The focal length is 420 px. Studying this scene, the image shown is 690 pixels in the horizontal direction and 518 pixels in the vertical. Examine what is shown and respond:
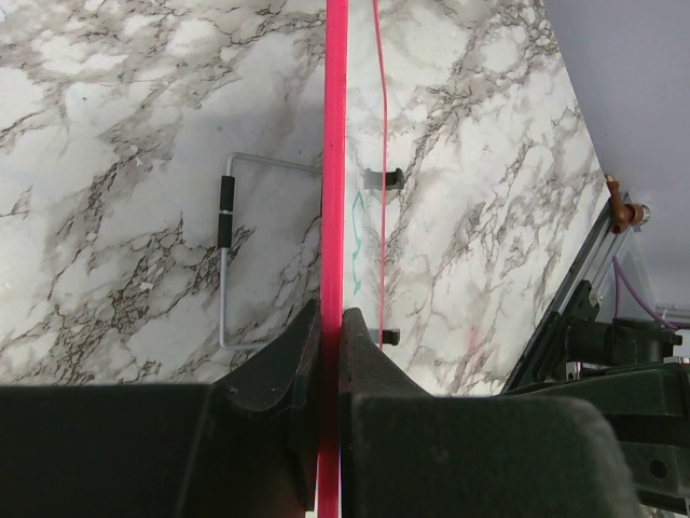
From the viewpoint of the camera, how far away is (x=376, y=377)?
8.5 centimetres

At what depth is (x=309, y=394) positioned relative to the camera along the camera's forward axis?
73mm

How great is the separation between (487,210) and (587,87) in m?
0.326

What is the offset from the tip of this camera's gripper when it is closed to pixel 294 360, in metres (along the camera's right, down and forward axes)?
(-0.005, 0.003, -0.056)

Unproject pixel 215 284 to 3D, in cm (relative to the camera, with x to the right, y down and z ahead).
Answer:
(-10.2, 1.6, 32.5)

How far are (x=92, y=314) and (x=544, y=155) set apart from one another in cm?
59.1

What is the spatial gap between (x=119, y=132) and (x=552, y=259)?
57.5 cm

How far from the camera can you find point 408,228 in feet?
1.461

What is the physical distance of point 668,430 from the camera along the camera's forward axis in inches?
8.00

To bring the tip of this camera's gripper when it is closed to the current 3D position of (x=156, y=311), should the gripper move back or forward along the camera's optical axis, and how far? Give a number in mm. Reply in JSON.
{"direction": "forward", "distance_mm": 152}

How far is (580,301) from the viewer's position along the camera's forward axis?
2.163ft

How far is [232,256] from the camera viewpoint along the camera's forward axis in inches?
13.10

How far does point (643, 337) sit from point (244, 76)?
1.873ft

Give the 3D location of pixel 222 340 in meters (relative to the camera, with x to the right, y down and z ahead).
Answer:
(-0.098, 0.059, 0.329)

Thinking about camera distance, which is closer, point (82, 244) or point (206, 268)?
point (82, 244)

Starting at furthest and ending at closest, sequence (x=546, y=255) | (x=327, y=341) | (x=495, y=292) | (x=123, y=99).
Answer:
(x=546, y=255) > (x=495, y=292) > (x=123, y=99) > (x=327, y=341)

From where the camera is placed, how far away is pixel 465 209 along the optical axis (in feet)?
1.642

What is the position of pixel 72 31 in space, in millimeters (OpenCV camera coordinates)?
(-176, -149, 267)

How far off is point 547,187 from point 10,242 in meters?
0.616

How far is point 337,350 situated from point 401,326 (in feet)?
1.150

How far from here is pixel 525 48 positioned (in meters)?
0.570

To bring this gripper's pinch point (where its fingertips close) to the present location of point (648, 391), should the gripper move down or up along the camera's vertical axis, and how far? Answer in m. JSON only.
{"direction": "down", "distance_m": 0.045}

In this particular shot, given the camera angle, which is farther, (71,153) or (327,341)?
(71,153)

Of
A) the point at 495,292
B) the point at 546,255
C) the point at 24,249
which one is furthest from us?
the point at 546,255

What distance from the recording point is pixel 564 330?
630 mm

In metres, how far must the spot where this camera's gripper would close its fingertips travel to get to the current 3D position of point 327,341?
0.043
